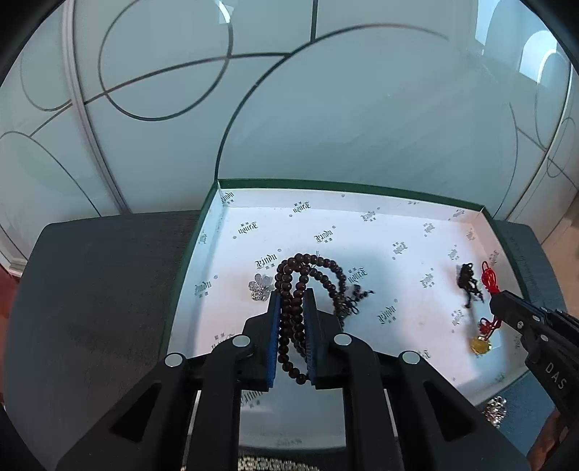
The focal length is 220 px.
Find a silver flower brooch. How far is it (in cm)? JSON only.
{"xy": [261, 286], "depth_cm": 17.2}
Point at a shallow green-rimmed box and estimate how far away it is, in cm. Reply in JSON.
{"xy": [325, 187], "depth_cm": 21.0}
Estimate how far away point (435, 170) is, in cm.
23.6
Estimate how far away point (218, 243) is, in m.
0.20
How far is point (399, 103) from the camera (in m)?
0.17
